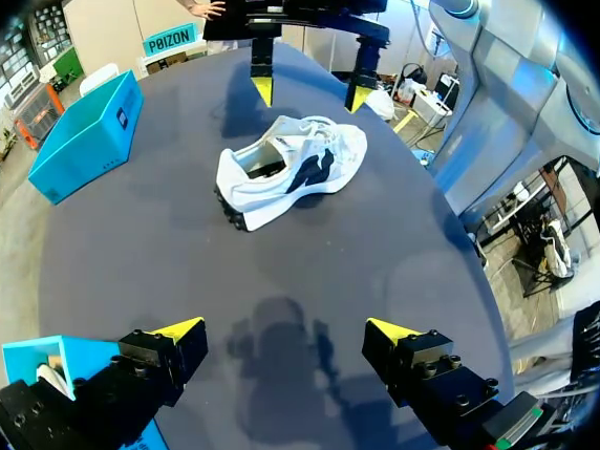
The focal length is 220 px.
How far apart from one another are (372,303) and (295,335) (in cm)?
11.9

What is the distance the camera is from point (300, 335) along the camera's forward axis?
0.872ft

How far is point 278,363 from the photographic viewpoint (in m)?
0.245

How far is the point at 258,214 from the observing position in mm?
315

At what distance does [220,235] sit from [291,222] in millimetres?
111

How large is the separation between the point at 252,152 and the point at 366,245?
221 mm

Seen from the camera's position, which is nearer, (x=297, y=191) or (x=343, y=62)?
(x=297, y=191)

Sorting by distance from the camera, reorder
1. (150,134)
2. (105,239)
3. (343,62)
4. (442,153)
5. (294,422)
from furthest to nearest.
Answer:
1. (343,62)
2. (442,153)
3. (150,134)
4. (105,239)
5. (294,422)

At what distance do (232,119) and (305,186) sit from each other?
290mm

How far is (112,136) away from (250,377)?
1.759 feet

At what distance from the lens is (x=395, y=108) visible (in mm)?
1963

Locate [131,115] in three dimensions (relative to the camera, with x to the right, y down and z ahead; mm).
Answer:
(-465, -320, 435)

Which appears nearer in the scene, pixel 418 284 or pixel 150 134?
pixel 418 284

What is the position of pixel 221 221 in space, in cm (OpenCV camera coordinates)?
(-12.3, -0.6, 33.6)

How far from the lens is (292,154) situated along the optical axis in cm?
28.6

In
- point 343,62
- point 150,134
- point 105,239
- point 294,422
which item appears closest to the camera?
point 294,422

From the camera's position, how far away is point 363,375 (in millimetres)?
242

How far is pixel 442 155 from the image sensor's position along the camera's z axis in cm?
68.1

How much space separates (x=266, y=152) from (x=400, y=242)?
10.08 inches

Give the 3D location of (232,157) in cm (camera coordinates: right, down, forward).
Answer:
(-8.1, -8.2, 25.2)

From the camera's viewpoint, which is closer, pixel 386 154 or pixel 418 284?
pixel 418 284

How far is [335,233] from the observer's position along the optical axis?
34.1cm

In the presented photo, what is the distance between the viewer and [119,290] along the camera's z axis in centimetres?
26.3
